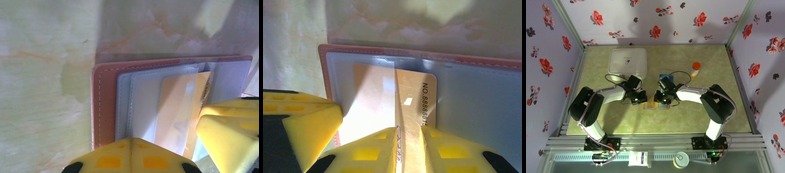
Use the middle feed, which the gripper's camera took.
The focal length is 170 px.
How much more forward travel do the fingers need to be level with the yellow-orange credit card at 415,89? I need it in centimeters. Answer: 1.3 cm
